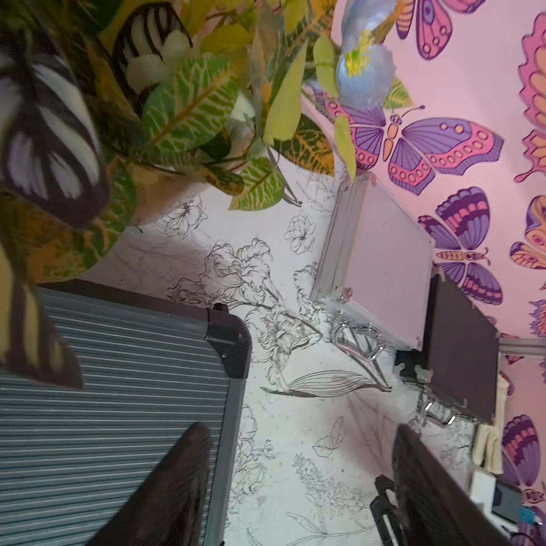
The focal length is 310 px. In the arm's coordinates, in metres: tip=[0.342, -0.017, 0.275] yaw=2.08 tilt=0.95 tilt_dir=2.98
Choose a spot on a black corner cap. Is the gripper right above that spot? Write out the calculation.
Black corner cap: at (227, 334)
Going straight down, the gripper lands at: (152, 385)
Gap right in the image: about 0.053 m
Gap up in the image: about 0.034 m
Image right, in the arm's axes = (cos(yaw), sin(yaw)) = (cos(2.08), sin(2.08)) = (-0.487, 0.873)
Image up, in the arm's axes = (-sin(yaw), cos(yaw)) = (-0.873, -0.487)
Move = gap right * image right + gap up * image up = 0.053 * (-0.487, 0.873) + 0.034 * (-0.873, -0.487) = (-0.055, 0.030) m
New position = tip + move = (0.342, -0.017) + (-0.055, 0.030) = (0.287, 0.013) m
Length of the move = sqrt((-0.055)^2 + 0.030^2) = 0.063 m
Lined up (within 0.02 m)? 0.063 >= 0.02, so no
